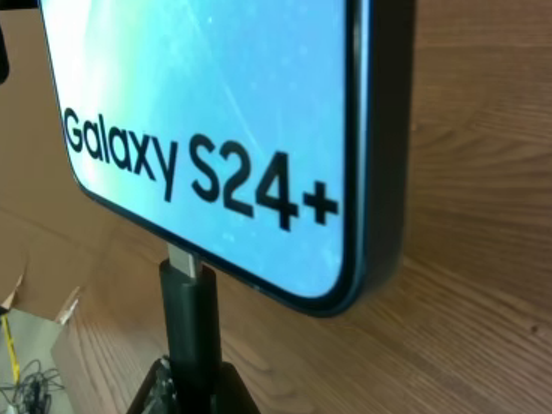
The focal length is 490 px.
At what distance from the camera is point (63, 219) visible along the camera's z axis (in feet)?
2.500

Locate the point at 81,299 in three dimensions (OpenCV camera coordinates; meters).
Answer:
(-0.340, 0.162, 0.812)

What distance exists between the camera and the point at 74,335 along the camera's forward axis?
2.551ft

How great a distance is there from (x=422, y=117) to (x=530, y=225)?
156mm

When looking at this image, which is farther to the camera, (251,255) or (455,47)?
(455,47)

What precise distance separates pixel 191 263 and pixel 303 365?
0.413 meters

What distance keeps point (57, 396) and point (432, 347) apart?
238.5 cm

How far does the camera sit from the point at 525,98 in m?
0.439

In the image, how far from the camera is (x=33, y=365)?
253.9 cm

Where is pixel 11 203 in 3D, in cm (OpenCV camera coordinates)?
(-41.0, -0.6, 70.4)

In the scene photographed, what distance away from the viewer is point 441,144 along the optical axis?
473 mm

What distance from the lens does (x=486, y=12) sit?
50.3 cm

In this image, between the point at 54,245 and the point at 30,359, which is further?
the point at 30,359

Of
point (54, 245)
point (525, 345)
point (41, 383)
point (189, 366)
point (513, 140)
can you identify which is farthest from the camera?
point (41, 383)

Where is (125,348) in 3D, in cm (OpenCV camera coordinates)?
(-21.4, 20.1, 66.6)

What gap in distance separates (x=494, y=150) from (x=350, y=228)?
0.430 m

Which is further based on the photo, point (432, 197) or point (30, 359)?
point (30, 359)

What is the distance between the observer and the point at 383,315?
438 mm

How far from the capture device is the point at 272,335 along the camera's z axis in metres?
0.508

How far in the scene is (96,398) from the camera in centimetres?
66.2

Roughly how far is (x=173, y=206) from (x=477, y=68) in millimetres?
478

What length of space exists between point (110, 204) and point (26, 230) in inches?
29.19

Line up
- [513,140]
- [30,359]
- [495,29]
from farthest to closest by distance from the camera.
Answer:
[30,359], [495,29], [513,140]
